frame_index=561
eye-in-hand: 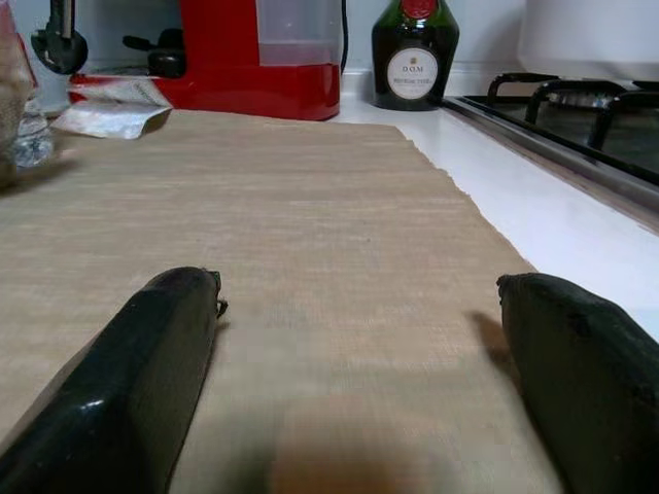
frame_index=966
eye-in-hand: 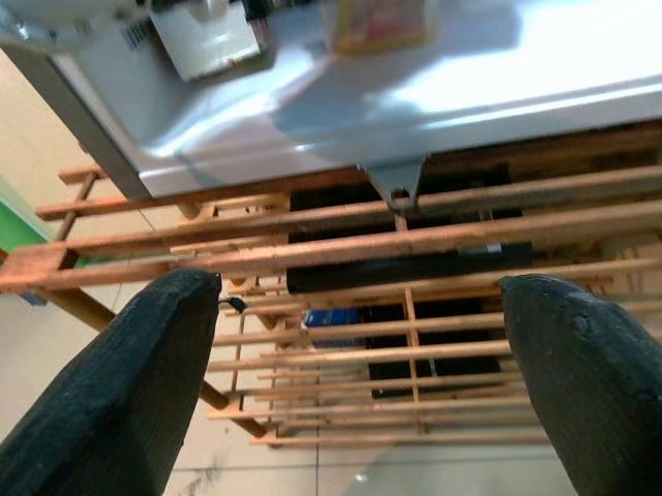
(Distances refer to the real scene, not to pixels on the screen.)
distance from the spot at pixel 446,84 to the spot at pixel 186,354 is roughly 9.7 in
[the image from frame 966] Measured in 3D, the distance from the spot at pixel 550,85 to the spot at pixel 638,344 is 9.0 in.
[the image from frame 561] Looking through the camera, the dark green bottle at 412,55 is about 17.8 in away.
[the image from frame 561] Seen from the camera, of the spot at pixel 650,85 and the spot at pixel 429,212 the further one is the spot at pixel 650,85.
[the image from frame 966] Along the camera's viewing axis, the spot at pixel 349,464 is 30.6 in out.
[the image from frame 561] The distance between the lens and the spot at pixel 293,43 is 14.3 in.
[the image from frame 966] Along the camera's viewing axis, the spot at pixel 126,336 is 2.6 in out.
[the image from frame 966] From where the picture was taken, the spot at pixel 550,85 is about 9.7 in away.
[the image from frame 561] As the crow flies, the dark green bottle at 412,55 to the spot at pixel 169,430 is 18.3 in.
